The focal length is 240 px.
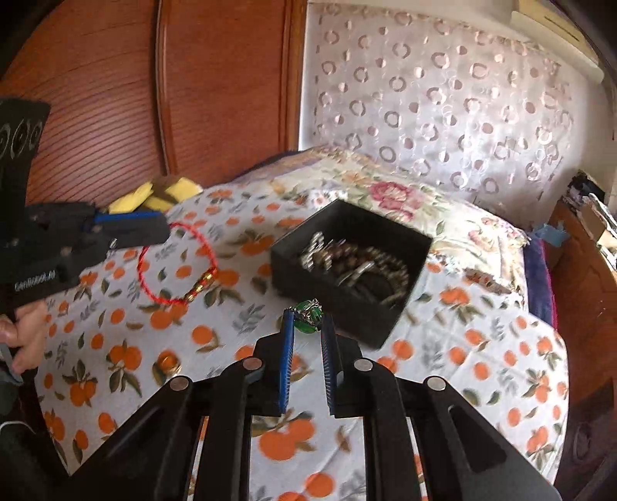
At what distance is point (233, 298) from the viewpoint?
23.6 cm

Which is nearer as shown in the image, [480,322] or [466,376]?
[466,376]

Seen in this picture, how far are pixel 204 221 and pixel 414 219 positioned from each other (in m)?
0.817

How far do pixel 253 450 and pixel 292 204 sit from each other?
0.341 metres

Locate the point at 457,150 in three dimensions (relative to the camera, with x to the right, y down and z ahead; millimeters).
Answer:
(1198, -871, 1470)

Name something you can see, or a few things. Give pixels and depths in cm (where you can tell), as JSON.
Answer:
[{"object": "green stone ring", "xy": [307, 316]}, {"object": "yellow plush toy", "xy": [154, 197], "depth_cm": 51.6}, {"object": "black open box", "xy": [343, 305], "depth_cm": 19.0}, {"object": "pearl", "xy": [169, 362], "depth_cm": 17.4}]

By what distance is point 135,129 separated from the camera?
0.571 m

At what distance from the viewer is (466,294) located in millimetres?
250

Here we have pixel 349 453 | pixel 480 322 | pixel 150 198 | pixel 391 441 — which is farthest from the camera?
pixel 150 198

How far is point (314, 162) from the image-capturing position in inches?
45.38

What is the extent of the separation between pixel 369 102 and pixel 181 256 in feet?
6.644

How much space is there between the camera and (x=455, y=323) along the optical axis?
0.719ft

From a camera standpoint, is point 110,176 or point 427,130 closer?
point 110,176

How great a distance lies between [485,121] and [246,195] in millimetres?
1905

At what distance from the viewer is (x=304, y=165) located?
1.107m

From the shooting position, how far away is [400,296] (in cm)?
20.9

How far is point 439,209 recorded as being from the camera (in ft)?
3.180

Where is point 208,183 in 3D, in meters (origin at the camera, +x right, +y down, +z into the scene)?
(-0.442, -0.342, 0.955)
